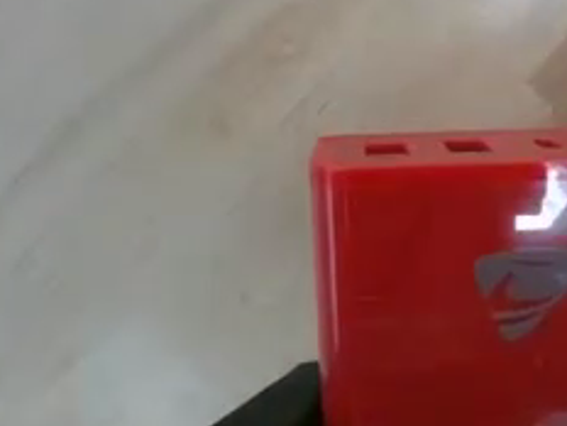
1. Looking at this photo, is the spot at pixel [534, 189] farther from the camera than the spot at pixel [289, 15]? Reply YES or NO.
NO.
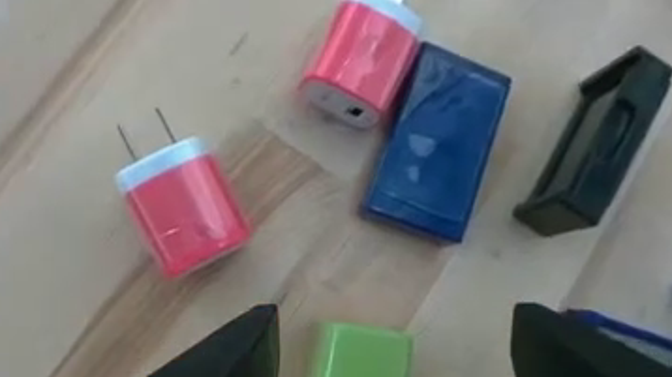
2. Looking at this photo, is the spot at pixel [549, 4] farther from the camera than the spot at pixel [389, 156]? Reply YES or NO.
YES.
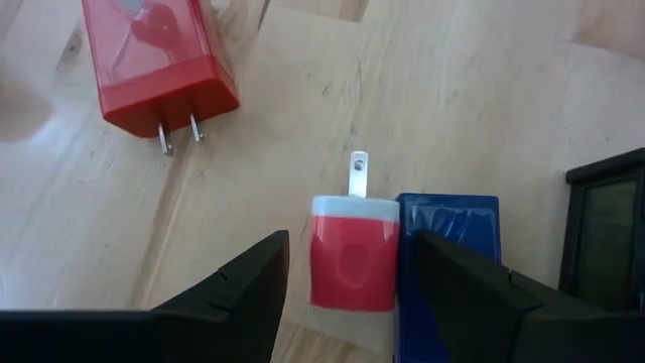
3. Looking at this photo, is the spot at pixel [321, 115] farther from the camera than the spot at pixel [263, 266]? Reply YES or NO.
YES.
